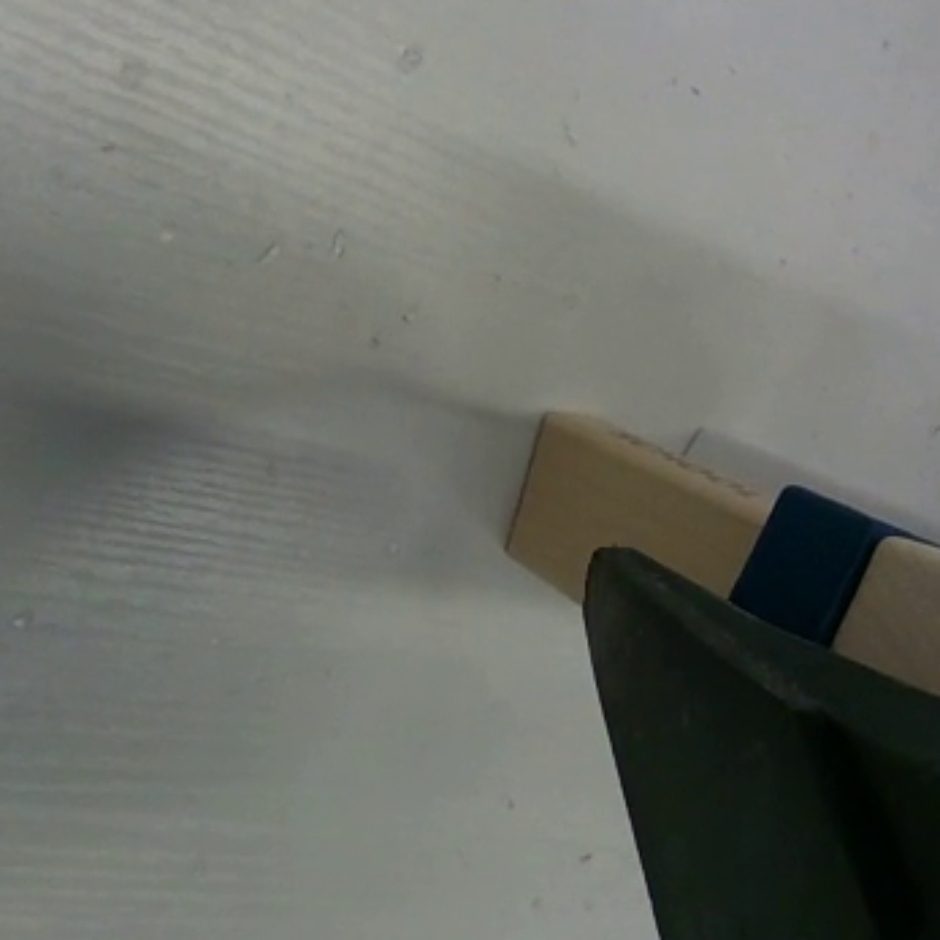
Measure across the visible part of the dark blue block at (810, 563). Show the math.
Physical size ≈ 1.6 cm
Opposite edges: (758, 537), (857, 587)
Size in the image = sqrt((857 - 758)^2 + (587 - 537)^2) = 111 px
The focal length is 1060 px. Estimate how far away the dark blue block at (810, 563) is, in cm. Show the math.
Distance from the camera = focal length * physical size / size in the image = 1060 * 1.6 / 111 = 15.3 cm
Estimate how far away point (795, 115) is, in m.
0.21
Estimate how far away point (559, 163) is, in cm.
19.0
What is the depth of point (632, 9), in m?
0.19
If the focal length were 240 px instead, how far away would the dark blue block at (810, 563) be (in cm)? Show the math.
Distance from the camera = focal length * physical size / size in the image = 240 * 1.6 / 111 = 3.5 cm
